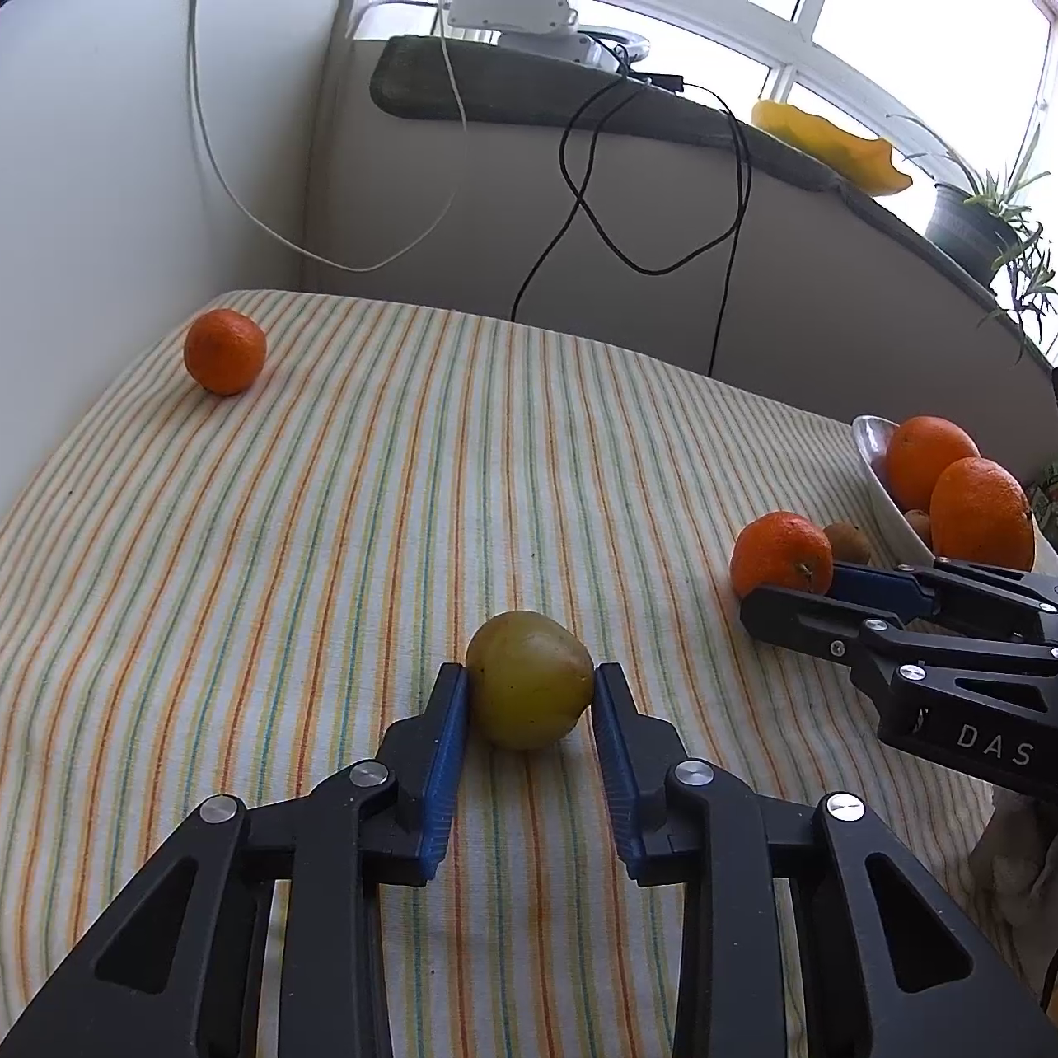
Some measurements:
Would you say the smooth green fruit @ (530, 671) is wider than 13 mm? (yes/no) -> Yes
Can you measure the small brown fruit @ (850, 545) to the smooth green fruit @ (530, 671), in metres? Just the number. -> 0.156
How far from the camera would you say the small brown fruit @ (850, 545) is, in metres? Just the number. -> 0.183
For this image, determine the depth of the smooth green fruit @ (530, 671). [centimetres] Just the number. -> 10.9
